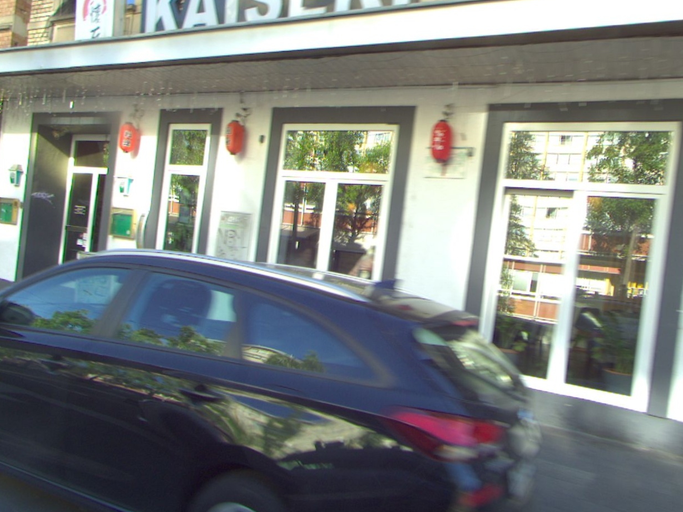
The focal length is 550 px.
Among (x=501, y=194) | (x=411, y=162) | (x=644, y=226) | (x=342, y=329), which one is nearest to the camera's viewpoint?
(x=342, y=329)

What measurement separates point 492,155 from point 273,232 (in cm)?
311

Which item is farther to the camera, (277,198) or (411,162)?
(277,198)

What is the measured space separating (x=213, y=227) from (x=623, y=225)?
7422mm

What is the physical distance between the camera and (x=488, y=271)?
6.19 m

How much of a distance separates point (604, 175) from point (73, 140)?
9478mm

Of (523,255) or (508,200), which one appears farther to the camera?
(523,255)

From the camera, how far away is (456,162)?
21.1 feet

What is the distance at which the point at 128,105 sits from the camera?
9212mm

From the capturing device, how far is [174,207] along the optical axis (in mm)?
8962

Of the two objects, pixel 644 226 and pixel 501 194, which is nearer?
pixel 501 194

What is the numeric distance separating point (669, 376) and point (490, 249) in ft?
7.04

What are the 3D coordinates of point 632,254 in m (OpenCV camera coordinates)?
(5.33, -0.02, 9.87)

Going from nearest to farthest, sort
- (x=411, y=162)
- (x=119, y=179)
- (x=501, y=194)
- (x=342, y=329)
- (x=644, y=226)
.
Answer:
1. (x=342, y=329)
2. (x=501, y=194)
3. (x=411, y=162)
4. (x=119, y=179)
5. (x=644, y=226)

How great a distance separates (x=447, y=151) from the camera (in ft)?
20.9

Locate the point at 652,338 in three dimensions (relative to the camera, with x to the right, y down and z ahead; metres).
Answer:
(3.11, 0.79, 5.35)

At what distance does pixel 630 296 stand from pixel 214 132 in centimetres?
775

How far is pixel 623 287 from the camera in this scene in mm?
9912

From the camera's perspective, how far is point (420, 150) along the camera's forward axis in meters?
6.66

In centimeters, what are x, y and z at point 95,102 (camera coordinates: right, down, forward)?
(-416, -250, 958)

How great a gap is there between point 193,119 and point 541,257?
6943 mm

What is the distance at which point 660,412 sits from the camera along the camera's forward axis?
205 inches

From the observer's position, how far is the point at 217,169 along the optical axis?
8192mm
